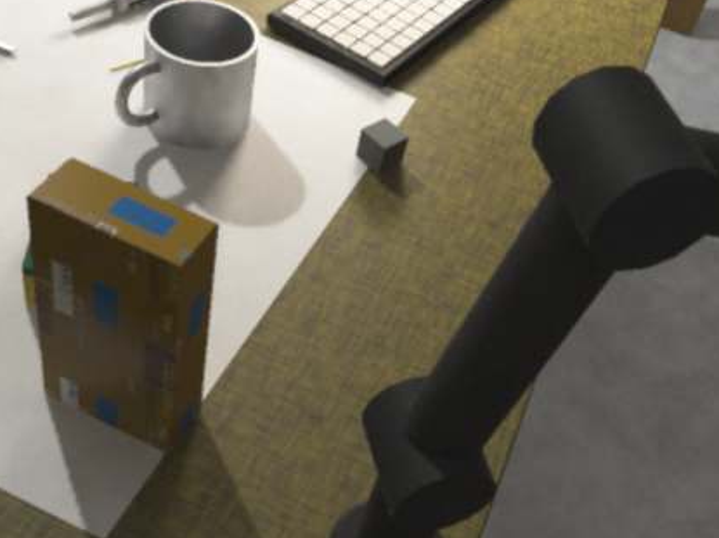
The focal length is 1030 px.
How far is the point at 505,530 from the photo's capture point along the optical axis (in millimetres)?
1454

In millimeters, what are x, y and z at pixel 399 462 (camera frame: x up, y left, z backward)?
(-90, -19, -477)

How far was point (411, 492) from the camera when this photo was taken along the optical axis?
46.6cm

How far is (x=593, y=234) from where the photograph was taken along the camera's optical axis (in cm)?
35.6

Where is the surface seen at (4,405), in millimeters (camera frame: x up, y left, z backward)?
(-84, 216, -633)

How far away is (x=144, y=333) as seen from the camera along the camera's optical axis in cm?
55.6

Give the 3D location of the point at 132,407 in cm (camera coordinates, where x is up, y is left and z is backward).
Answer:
(-8.2, 13.4, -61.0)

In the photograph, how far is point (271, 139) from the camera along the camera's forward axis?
845 millimetres

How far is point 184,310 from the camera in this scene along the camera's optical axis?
53.9 centimetres

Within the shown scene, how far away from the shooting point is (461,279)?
773 mm

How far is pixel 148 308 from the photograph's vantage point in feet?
1.772

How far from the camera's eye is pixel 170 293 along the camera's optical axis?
1.717 ft

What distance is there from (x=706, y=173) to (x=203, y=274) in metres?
0.282
